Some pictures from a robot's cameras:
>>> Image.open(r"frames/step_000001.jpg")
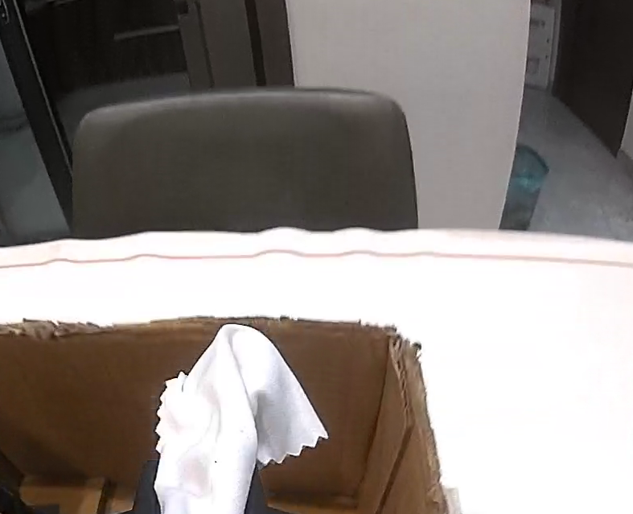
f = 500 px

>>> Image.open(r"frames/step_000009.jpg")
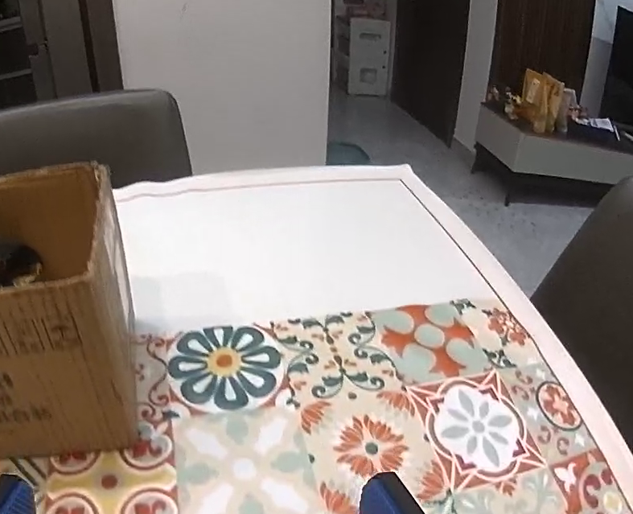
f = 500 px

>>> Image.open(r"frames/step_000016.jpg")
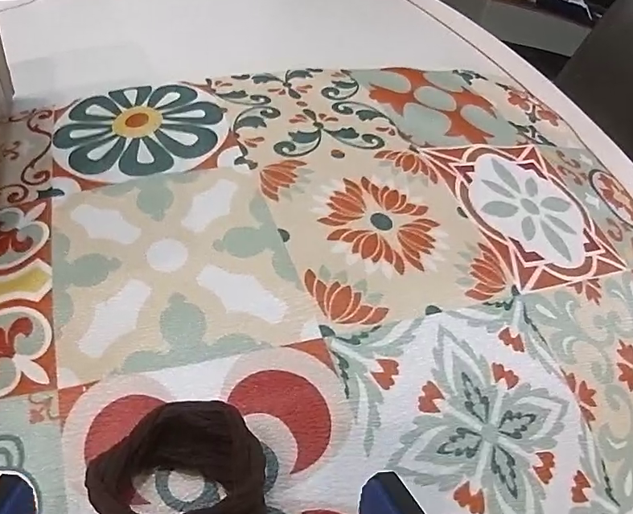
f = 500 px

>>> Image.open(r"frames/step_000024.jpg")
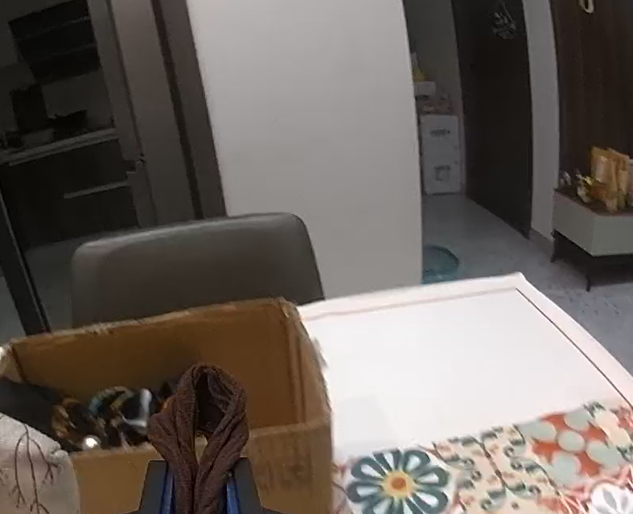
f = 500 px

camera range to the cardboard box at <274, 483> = 9.8 inches
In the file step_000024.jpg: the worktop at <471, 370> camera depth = 20.8 inches
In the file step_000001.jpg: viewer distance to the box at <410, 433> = 6.3 inches
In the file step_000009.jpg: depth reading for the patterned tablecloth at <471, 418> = 14.3 inches
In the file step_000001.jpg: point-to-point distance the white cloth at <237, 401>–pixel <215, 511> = 1.1 inches
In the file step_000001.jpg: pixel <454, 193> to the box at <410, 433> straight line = 51.1 inches
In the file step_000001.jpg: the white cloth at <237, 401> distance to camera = 4.2 inches
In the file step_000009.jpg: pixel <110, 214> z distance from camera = 11.6 inches
